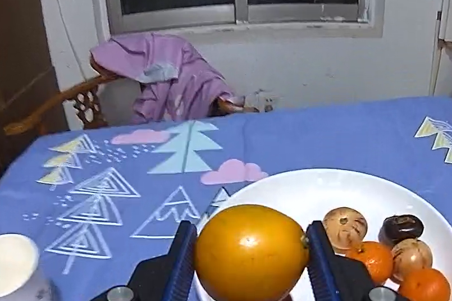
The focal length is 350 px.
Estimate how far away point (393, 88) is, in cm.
144.8
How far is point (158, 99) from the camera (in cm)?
104.9
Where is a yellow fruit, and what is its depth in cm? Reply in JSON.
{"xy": [250, 248], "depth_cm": 10.1}
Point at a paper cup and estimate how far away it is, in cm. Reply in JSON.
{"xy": [3, 273], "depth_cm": 23.4}
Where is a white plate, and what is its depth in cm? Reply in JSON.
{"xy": [303, 195], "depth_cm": 38.7}
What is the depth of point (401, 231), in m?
0.31
